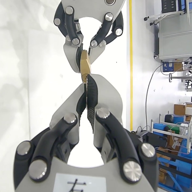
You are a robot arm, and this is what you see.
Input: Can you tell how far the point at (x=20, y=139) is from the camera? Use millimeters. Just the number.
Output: 238
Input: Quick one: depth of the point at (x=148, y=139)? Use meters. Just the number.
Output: 2.232
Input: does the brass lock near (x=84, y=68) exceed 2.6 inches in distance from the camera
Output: Yes
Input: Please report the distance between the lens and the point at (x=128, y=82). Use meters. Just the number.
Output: 2.035
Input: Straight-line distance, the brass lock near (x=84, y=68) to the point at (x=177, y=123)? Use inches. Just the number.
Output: 168.5
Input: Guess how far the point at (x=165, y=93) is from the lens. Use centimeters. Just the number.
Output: 360.9
